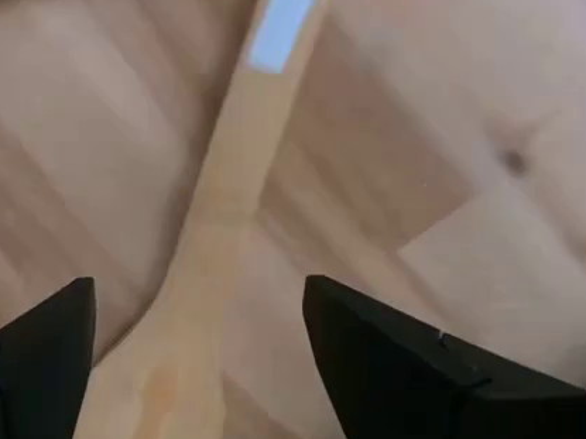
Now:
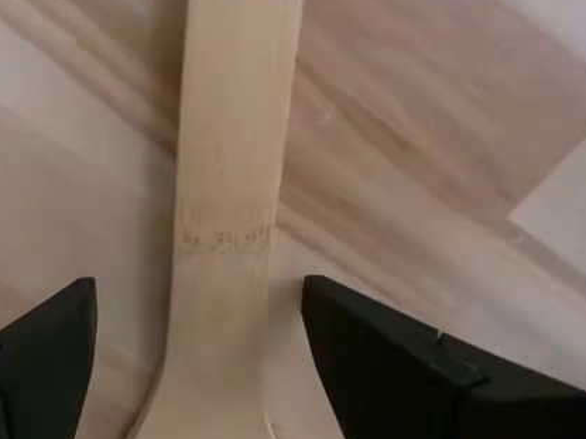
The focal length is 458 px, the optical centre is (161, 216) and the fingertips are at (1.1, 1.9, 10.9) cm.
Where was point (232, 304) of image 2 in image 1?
[218, 262]
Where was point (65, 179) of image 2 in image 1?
[130, 156]
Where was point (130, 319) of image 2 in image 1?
[145, 252]
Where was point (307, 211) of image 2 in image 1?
[276, 215]
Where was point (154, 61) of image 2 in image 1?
[204, 99]
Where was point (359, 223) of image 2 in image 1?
[306, 231]
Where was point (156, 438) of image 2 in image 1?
[139, 338]
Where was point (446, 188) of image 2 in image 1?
[363, 222]
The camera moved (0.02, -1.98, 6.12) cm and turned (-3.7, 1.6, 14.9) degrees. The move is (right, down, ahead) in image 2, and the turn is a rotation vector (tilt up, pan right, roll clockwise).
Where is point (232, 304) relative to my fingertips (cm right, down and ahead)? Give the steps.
Match in image 1: (218, 262)
Lens distortion: small
Without the rotation = (218, 262) rotated by (3.7, -1.6, -14.9) degrees = (211, 218)
Parallax in y = 218 - 304 = -86 px
Pixels from centre = 218 - 216 = 2 px
Depth = (focal length * move down - pixels from centre * move ahead) / parallax = (458 * (-1.98) - 2 * 6.12) / (-86) = (-906.84 - 12.24) / (-86) = -919.08 / (-86) = 10.7 cm
Right of the camera = (x - centre x) * depth / focal length = (232 - 161) * 10.7 / 458 = 1.7 cm
Down from the camera = (y - centre y) * depth / focal length = (304 - 216) * 10.7 / 458 = 2.1 cm
From the fingertips = (right, down, depth) - fingertips = (1.7, 2.1, 10.7) - (1.1, 1.9, 10.9) = (0.6, 0.2, -0.2) cm
If I closed now, would that point be between the fingertips? yes
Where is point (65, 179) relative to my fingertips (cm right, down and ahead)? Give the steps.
Match in image 1: (130, 156)
Lens distortion: small
Without the rotation = (130, 156) rotated by (3.7, -1.6, -14.9) degrees = (98, 138)
Parallax in y = 138 - 179 = -41 px
Pixels from centre = 138 - 216 = -78 px
Depth = (focal length * move down - pixels from centre * move ahead) / parallax = (458 * (-1.98) - (-78) * 6.12) / (-41) = (-906.84 - (-477.36)) / (-41) = -429.48 / (-41) = 10.5 cm
Right of the camera = (x - centre x) * depth / focal length = (65 - 161) * 10.5 / 458 = -2.2 cm
Down from the camera = (y - centre y) * depth / focal length = (179 - 216) * 10.5 / 458 = -0.8 cm
From the fingertips = (right, down, depth) - fingertips = (-2.2, -0.8, 10.5) - (1.1, 1.9, 10.9) = (-3.3, -2.7, -0.4) cm
If I closed now, would that point be between the fingertips? no
